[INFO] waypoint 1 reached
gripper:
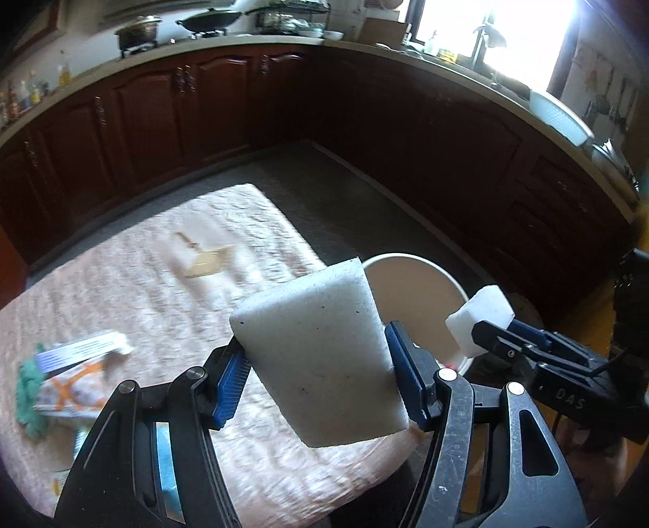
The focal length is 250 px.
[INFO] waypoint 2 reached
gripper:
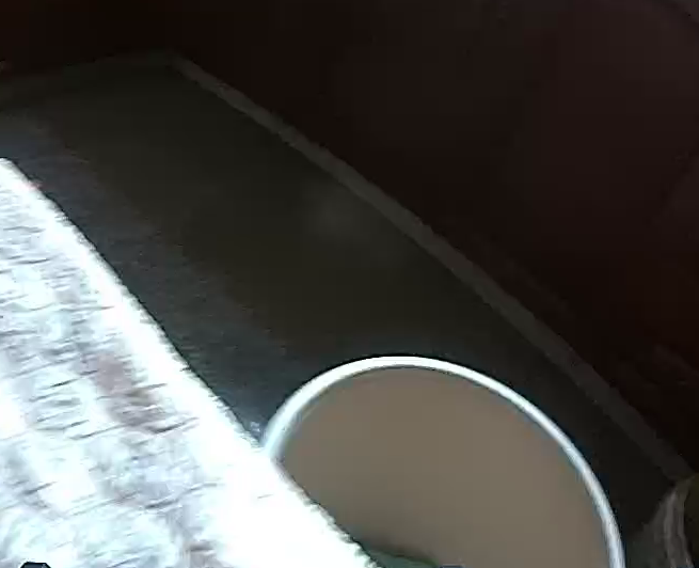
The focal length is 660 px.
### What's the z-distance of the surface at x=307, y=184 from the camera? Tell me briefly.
About 1.444 metres from the camera.

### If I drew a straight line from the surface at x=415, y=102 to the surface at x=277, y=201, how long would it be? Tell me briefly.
roughly 0.354 metres

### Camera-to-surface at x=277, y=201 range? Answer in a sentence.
That's 1.368 metres.

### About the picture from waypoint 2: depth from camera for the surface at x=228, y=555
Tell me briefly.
Roughly 0.218 metres from the viewpoint.

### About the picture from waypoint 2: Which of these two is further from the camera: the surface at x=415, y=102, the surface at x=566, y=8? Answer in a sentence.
The surface at x=415, y=102 is further away.

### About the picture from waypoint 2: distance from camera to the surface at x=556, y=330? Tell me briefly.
Approximately 1.247 metres.

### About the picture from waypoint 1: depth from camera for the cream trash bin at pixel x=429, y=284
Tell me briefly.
About 0.493 metres from the camera.

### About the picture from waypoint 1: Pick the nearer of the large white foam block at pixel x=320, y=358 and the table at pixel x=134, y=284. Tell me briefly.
The large white foam block, it seems.

